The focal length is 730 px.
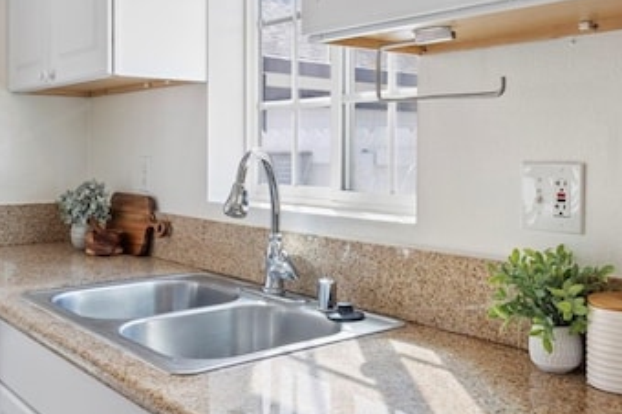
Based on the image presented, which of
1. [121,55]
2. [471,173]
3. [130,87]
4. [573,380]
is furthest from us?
[130,87]

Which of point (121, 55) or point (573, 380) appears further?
point (121, 55)

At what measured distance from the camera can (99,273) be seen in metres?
2.05

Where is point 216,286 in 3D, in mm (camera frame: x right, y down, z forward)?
(-249, 208, 1923)

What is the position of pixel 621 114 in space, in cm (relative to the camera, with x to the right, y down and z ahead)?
(50, -15, 117)

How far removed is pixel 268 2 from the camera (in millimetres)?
2161

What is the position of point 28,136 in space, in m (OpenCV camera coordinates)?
(-1.06, -0.27, 2.69)

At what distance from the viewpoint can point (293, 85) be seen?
82.3 inches

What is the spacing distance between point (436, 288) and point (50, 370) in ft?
2.59

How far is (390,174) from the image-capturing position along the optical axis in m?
1.81

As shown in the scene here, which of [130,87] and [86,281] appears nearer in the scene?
[86,281]

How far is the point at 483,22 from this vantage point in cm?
112

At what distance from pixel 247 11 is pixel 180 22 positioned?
224 millimetres

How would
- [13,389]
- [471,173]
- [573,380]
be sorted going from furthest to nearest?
[13,389] > [471,173] > [573,380]

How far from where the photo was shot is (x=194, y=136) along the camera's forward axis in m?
2.22

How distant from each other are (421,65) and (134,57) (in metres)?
0.89

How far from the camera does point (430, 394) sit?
1088 mm

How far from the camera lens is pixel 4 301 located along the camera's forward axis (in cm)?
167

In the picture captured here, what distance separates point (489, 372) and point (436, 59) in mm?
631

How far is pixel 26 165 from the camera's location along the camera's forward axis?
2696mm

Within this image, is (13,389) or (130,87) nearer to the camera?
(13,389)

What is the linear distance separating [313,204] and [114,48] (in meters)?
0.70

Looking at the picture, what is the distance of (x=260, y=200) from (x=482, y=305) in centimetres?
92
